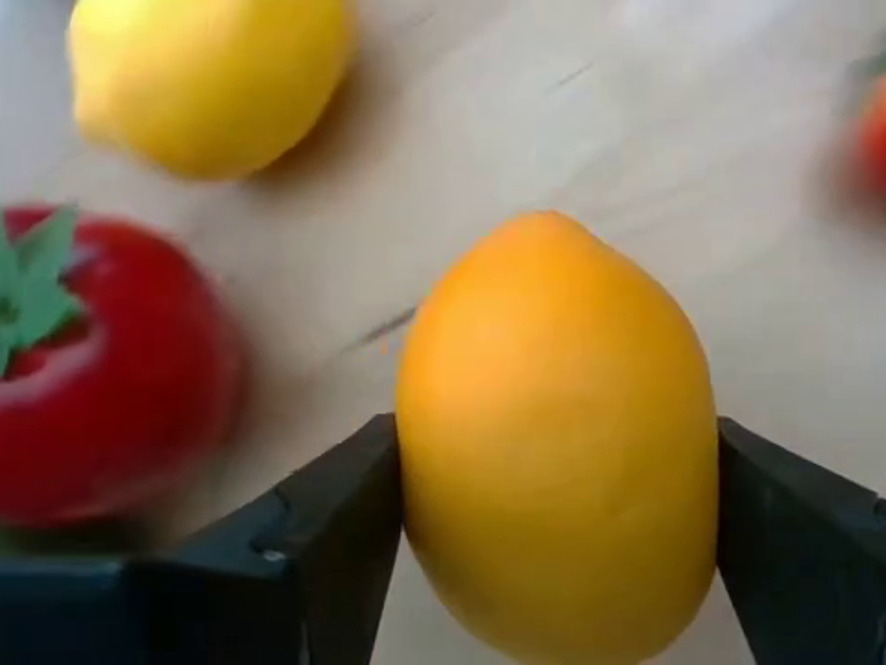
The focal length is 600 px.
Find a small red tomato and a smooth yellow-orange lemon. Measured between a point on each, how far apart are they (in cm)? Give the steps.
Small red tomato: at (61, 350), depth ≈ 11.3 cm
Smooth yellow-orange lemon: at (205, 74), depth ≈ 12.4 cm
Offset in the image plane ≈ 6.1 cm
Depth offset = 12.4 - 11.3 = 1.1 cm
Total distance = sqrt(offset in the image plane^2 + depth offset^2) = sqrt(6.1^2 + 1.1^2) = 6.2 cm
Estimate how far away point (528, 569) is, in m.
0.090
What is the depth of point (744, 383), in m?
0.151
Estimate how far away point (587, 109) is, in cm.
15.6
